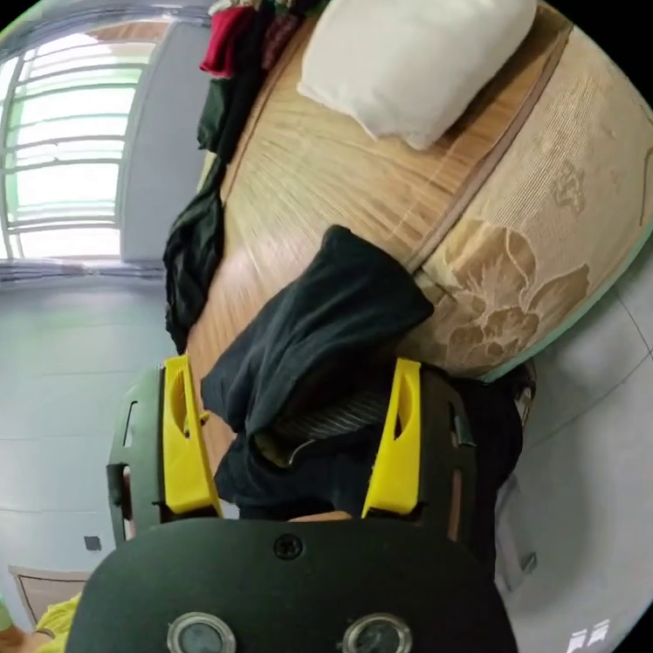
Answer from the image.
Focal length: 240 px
I need the actual distance from the spot at pixel (x=258, y=216) to the spot at pixel (x=115, y=184), not the on-screen one.
A: 93 in
B: 56 in
=> A
The spot at pixel (x=115, y=184) vs the spot at pixel (x=398, y=246): how much deeper into the scene is the first?
A: 52 in
B: 22 in
C: 34 in
=> A
Please determine whether the spot at pixel (x=436, y=283) is closer to the camera than the spot at pixel (x=258, y=216).
A: Yes
B: No
=> A
The spot at pixel (x=149, y=342) closer than 140 in to the lens?
A: No
B: Yes
=> B
